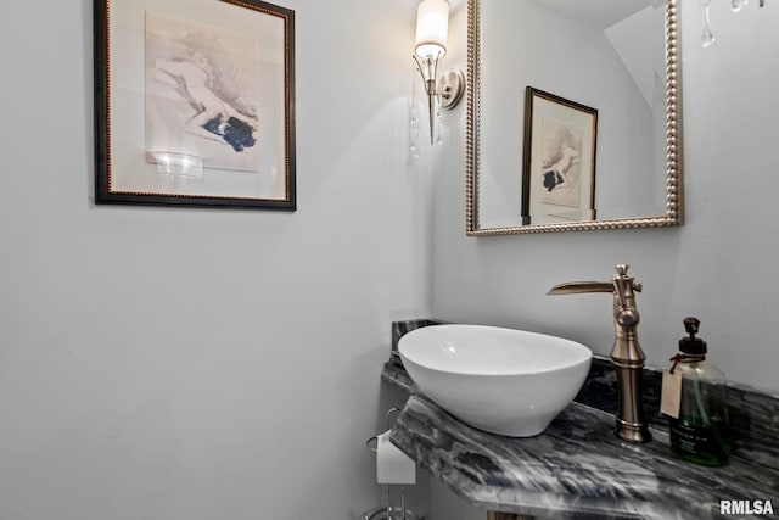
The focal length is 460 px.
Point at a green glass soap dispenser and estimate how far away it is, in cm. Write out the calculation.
Position in the image: (699, 403)
Edges: (689, 318), (706, 464)
Apparent size = sqrt((706 - 689)^2 + (464 - 318)^2) = 147 px
Real size: about 21.5 cm
Depth = focal length * real size / apparent size = 460 * 21.5 / 147 = 67.3 cm
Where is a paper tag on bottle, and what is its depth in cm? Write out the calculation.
Position in the image: (671, 393)
Edges: (671, 415), (676, 370)
Apparent size = sqrt((676 - 671)^2 + (415 - 370)^2) = 45 px
Real size: about 6.8 cm
Depth = focal length * real size / apparent size = 460 * 6.8 / 45 = 69.5 cm
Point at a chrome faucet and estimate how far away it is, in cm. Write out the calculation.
Position in the image: (622, 350)
Edges: (616, 267), (640, 441)
Apparent size = sqrt((640 - 616)^2 + (441 - 267)^2) = 176 px
Real size: about 28.7 cm
Depth = focal length * real size / apparent size = 460 * 28.7 / 176 = 75.0 cm
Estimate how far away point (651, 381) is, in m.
0.786
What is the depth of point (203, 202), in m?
1.006
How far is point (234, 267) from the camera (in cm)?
104.4
